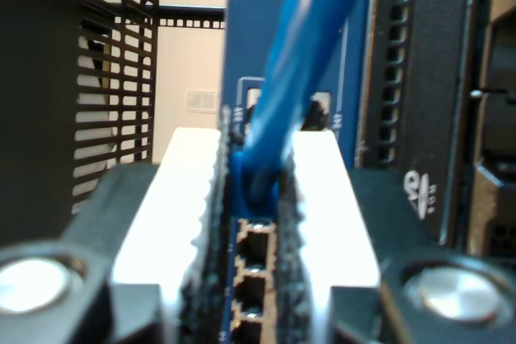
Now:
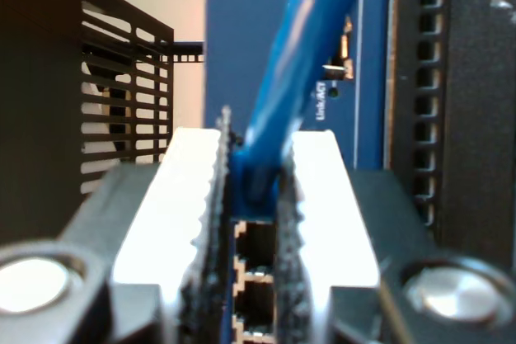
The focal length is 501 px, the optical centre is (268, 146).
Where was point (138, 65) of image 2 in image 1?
[127, 25]
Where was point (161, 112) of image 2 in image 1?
[144, 71]
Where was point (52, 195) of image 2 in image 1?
[51, 139]
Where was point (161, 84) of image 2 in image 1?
[146, 44]
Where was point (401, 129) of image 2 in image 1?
[375, 71]
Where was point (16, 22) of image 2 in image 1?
out of view
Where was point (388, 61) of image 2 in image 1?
[368, 21]
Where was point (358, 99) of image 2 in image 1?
[343, 50]
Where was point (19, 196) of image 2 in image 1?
[23, 137]
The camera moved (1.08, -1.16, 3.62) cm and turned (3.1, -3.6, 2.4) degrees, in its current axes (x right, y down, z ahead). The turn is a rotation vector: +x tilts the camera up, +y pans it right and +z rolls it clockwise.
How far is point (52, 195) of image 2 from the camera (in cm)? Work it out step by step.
Match in image 1: (51, 139)
Lens distortion: small
With the camera's turn undone = (51, 139) rotated by (-3.1, 3.6, -2.4) degrees = (88, 174)
Disparity in x = 88 - 52 = 36 px
Pixels from centre = 88 - 268 = -180 px
Depth = (focal length · move right - pixels from centre · move ahead) / disparity = (501 · 1.08 - (-180) · 3.62) / 36 = (541.08 - (-651.6)) / 36 = 1192.68 / 36 = 33.1 cm
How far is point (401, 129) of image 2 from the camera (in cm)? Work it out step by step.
Match in image 1: (375, 71)
Lens distortion: small
With the camera's turn undone = (375, 71) rotated by (-3.1, 3.6, -2.4) degrees = (405, 92)
Disparity in y = 92 - 129 = -37 px
Pixels from centre = 92 - 146 = -54 px
Depth = (focal length · move down - pixels from centre · move ahead) / disparity = (501 · (-1.16) - (-54) · 3.62) / (-37) = (-581.16 - (-195.48)) / (-37) = -385.68 / (-37) = 10.4 cm
